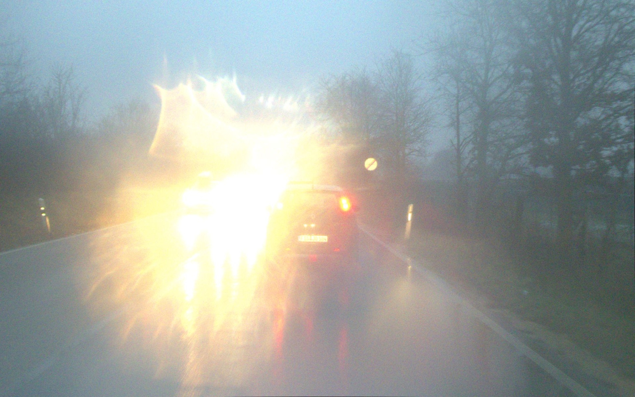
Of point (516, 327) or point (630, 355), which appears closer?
point (630, 355)

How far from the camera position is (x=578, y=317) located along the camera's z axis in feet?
40.7

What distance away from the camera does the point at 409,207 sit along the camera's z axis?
95.6 feet

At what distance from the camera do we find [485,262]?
63.9 ft

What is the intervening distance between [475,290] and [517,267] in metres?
3.17

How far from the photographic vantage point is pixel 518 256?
2124cm

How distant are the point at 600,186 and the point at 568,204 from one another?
896 millimetres

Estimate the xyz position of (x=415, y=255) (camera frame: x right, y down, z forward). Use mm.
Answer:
(2590, 1569, 29236)

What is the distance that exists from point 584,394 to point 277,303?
11.3 m

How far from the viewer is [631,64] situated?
2357 centimetres

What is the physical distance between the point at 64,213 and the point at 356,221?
12126 mm

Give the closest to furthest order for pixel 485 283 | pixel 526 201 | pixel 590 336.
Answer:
pixel 590 336 < pixel 485 283 < pixel 526 201

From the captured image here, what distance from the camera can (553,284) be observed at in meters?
16.8

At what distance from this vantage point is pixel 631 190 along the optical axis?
26.7m

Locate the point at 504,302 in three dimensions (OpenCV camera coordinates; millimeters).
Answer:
(2371, 1348, 14202)

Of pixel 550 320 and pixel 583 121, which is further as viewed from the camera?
pixel 583 121

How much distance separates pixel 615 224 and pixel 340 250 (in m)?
10.4

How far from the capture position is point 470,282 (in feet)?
59.5

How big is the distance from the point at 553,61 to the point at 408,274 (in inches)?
254

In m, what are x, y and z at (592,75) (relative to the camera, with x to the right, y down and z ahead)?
(6.81, -2.89, 27.79)

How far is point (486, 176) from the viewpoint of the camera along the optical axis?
131ft

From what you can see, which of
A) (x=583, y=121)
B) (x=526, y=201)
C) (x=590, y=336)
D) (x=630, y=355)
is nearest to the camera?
(x=630, y=355)

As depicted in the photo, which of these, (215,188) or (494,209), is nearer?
(494,209)
